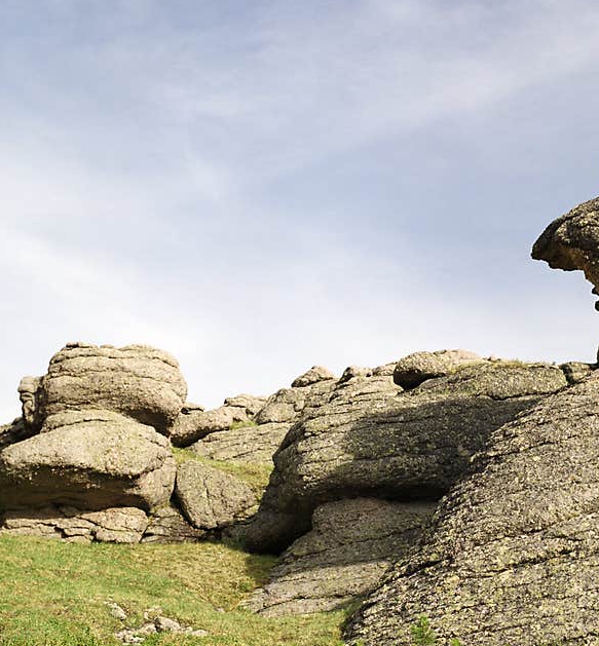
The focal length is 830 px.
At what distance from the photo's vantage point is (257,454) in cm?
6616

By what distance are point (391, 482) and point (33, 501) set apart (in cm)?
1866

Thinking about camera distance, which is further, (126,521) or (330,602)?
(126,521)

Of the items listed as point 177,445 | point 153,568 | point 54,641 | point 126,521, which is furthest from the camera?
point 177,445

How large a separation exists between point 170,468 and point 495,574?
25.8m

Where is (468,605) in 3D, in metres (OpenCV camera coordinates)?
(4.72, 7.92, 22.81)

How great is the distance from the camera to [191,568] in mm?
36804

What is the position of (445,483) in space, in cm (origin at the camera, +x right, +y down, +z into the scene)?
(639, 702, 3581)

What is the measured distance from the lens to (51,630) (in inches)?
984

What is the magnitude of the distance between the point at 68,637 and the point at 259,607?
8.84 meters

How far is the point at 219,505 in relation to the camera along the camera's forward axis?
4548 cm

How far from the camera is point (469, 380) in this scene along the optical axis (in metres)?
40.8

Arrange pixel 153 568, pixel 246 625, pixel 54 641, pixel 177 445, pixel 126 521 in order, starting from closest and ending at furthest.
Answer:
1. pixel 54 641
2. pixel 246 625
3. pixel 153 568
4. pixel 126 521
5. pixel 177 445

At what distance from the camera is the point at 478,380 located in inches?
1594

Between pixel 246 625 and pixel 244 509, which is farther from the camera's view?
pixel 244 509

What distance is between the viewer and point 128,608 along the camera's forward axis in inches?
1130

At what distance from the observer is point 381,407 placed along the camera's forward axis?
1589 inches

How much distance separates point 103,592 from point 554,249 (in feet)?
68.5

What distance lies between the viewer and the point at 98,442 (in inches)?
1688

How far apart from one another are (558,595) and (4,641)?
15.0 metres

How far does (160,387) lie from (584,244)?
27.5 m

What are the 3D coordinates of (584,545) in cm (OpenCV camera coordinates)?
(796, 624, 2268)

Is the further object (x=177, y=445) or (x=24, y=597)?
(x=177, y=445)
